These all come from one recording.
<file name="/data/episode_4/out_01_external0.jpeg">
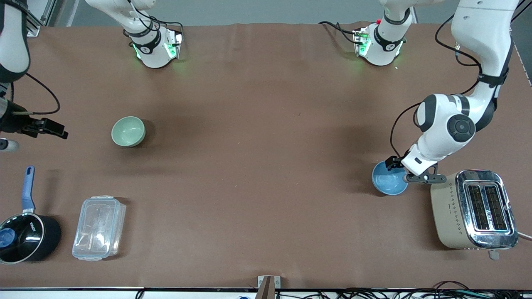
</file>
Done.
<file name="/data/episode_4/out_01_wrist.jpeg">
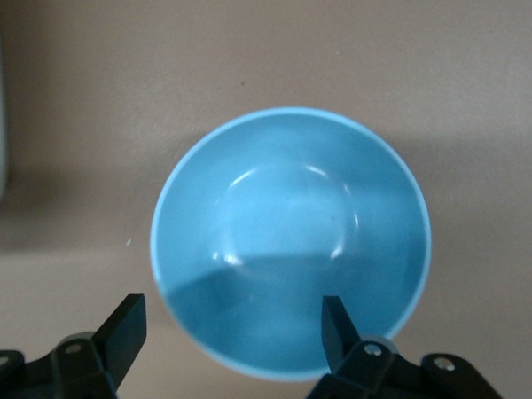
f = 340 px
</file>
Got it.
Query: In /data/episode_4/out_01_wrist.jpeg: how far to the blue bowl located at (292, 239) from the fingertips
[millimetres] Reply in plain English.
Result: From the end effector fingertips to the blue bowl located at (292, 239) it is 64 mm.
